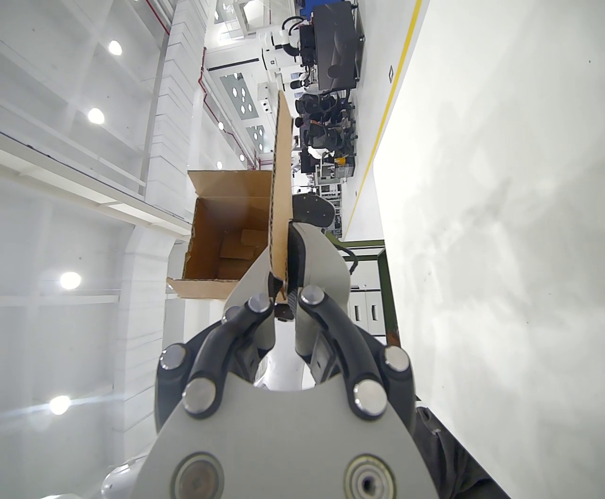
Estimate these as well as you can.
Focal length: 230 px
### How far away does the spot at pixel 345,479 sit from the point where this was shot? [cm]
4.3 centimeters.

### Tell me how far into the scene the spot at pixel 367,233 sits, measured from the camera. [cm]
350.2 centimeters.

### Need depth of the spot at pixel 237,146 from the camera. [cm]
738.2 centimeters.

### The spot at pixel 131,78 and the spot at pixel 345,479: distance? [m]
6.351 meters.

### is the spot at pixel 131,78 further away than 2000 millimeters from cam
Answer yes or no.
Yes.

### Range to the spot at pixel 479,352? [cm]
25.3 centimeters.

